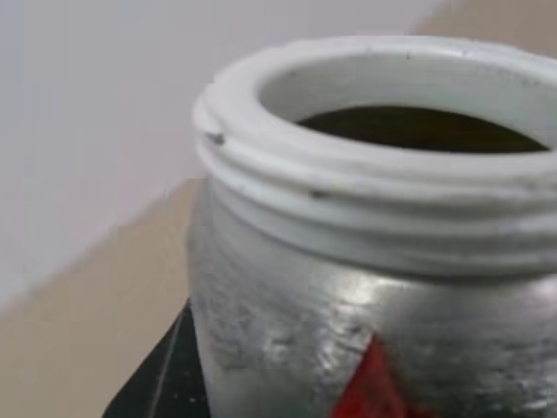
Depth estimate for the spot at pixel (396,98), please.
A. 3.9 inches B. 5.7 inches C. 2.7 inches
C. 2.7 inches
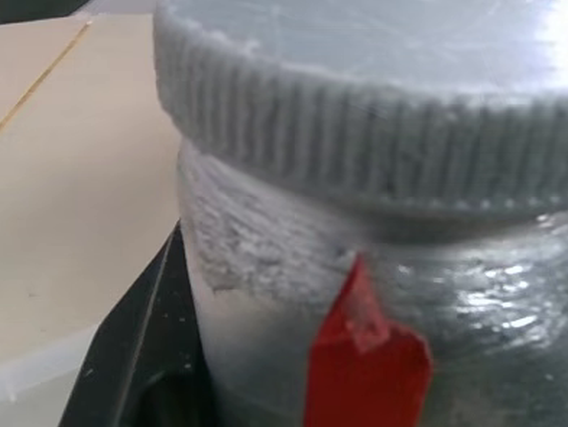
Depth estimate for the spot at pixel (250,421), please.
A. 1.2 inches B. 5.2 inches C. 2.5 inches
C. 2.5 inches
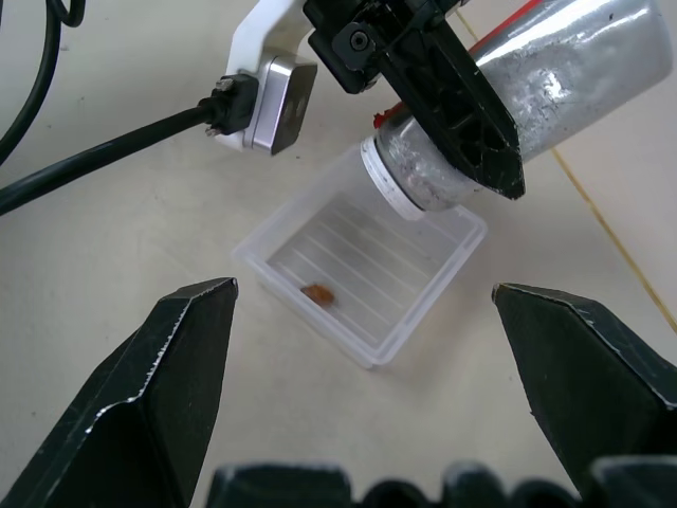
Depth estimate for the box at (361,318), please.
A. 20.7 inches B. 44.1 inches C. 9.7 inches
C. 9.7 inches
